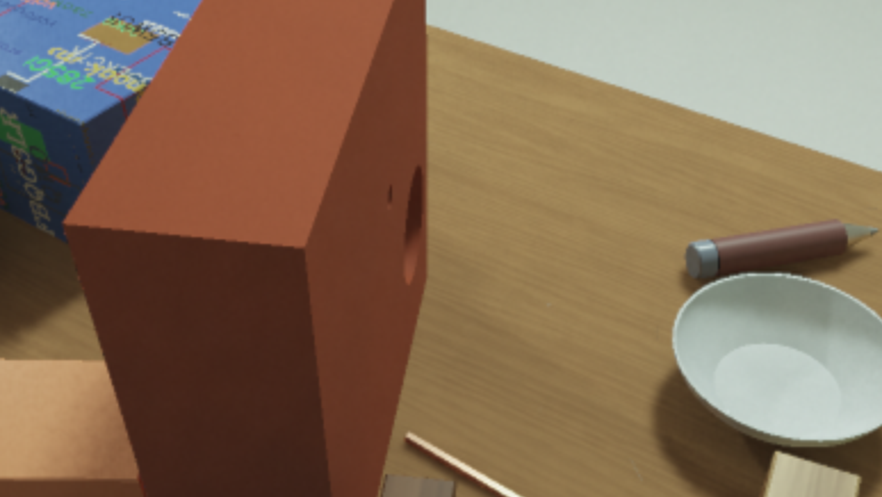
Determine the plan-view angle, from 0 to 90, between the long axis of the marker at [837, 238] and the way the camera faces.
76°.
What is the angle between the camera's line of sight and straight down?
50°.
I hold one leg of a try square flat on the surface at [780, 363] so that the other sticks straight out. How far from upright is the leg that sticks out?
0°.
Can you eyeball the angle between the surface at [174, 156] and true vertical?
90°.
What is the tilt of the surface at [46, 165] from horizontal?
90°.
